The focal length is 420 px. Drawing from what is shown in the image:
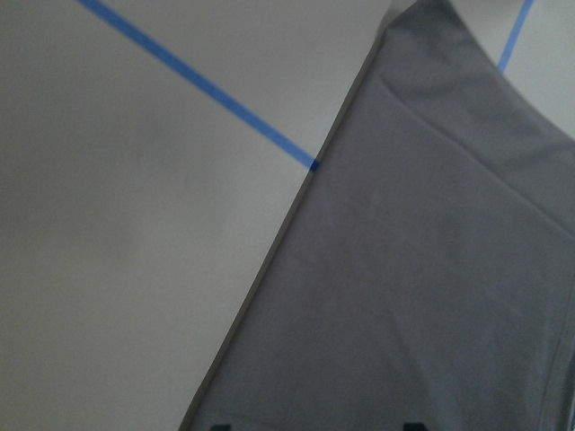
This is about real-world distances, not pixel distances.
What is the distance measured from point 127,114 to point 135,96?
0.014m

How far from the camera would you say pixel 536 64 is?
0.452 meters

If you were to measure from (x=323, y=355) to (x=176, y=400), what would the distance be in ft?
0.350

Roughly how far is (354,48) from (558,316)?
1.061ft

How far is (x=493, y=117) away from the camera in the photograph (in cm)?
41.2

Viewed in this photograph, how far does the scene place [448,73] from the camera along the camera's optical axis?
1.295 ft

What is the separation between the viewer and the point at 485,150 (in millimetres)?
401

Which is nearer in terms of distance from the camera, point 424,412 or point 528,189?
point 424,412

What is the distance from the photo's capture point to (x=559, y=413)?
39.2 cm

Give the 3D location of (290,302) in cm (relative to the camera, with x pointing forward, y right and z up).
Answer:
(30.0, 0.2, -6.1)

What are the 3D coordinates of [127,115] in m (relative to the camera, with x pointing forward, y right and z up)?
(0.271, -0.104, 0.067)

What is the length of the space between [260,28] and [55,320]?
0.809 ft

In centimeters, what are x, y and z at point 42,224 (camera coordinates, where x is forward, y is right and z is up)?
(24.4, -14.3, -0.4)

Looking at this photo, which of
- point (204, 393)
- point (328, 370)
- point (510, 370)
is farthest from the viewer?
point (510, 370)

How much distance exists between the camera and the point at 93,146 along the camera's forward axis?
26.1 centimetres

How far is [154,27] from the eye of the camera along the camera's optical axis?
28.7cm

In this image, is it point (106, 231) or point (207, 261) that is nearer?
point (106, 231)

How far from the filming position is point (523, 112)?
43.1cm

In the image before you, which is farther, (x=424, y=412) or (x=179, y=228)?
(x=424, y=412)

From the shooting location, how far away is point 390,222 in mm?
345

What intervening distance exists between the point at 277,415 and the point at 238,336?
6.0cm

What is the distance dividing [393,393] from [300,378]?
8.3 centimetres

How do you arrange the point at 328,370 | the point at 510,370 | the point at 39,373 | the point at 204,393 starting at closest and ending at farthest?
1. the point at 39,373
2. the point at 204,393
3. the point at 328,370
4. the point at 510,370
